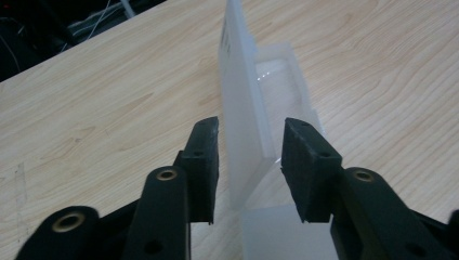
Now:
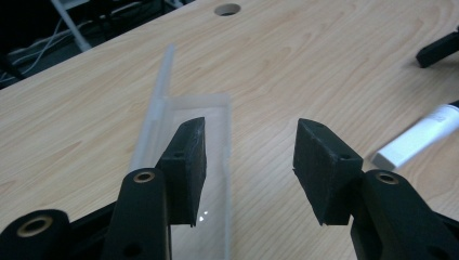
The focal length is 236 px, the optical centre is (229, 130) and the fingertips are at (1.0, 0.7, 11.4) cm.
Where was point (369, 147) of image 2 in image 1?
out of view
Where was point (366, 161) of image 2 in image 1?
out of view
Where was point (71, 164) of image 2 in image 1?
[145, 113]
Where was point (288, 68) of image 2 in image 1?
[377, 22]
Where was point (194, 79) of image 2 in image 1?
[265, 34]
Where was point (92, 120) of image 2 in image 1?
[162, 74]
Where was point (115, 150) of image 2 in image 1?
[187, 102]
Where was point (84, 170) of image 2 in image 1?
[158, 120]
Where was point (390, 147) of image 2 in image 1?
out of view
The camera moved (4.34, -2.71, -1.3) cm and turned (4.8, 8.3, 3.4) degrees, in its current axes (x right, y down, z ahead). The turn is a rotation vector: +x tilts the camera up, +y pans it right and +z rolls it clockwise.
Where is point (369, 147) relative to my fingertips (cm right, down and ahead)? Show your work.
In image 1: out of view, so can't triangulate
Estimated depth ≈ 22.4 cm
Right of the camera = (x − centre x) × depth ÷ focal length = (369 − 229) × 22.4 ÷ 236 = 13.3 cm
Down from the camera = (y − centre y) × depth ÷ focal length = (147 − 130) × 22.4 ÷ 236 = 1.6 cm
From the fingertips = (right, down, depth) − fingertips = (13.3, 1.6, 22.4) − (1.0, 0.7, 11.4) = (12.3, 0.9, 11.0) cm
Between the fingers? no
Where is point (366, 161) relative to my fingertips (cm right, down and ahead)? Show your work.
In image 1: out of view, so can't triangulate
Estimated depth ≈ 21.5 cm
Right of the camera = (x − centre x) × depth ÷ focal length = (366 − 229) × 21.5 ÷ 236 = 12.5 cm
Down from the camera = (y − centre y) × depth ÷ focal length = (161 − 130) × 21.5 ÷ 236 = 2.8 cm
From the fingertips = (right, down, depth) − fingertips = (12.5, 2.8, 21.5) − (1.0, 0.7, 11.4) = (11.5, 2.1, 10.1) cm
Between the fingers? no
